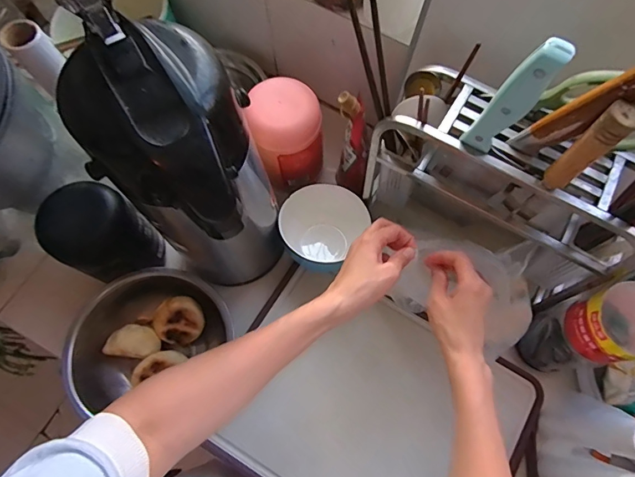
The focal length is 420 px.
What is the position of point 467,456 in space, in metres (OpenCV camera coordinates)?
(0.130, 0.187, 0.345)

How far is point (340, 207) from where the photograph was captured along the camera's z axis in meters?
0.621

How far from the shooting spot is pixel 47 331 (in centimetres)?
67.4

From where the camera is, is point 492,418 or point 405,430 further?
point 405,430

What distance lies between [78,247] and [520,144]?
49.2cm

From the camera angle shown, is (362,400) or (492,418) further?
(362,400)

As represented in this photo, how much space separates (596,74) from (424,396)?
0.410 m

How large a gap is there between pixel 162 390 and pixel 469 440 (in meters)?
0.259

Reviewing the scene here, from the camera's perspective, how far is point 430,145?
0.487 metres

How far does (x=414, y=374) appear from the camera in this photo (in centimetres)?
55.1

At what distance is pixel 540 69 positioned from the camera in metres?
0.282

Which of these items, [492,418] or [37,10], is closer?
[492,418]

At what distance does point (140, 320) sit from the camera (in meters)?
0.604

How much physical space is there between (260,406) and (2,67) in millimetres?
467

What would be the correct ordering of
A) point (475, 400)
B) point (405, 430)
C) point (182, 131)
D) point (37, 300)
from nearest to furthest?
point (182, 131)
point (475, 400)
point (405, 430)
point (37, 300)

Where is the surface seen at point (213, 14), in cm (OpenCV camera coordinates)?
(-16.9, -37.3, 73.7)

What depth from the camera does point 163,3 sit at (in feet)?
2.191

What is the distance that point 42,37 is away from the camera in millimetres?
410

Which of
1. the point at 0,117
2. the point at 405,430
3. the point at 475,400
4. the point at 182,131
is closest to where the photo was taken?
the point at 182,131

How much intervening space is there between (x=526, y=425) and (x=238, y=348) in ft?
1.344

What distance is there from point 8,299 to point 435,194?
0.623 m

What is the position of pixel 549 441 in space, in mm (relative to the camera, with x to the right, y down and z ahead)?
(301, 262, 511)

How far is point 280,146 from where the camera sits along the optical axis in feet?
1.840
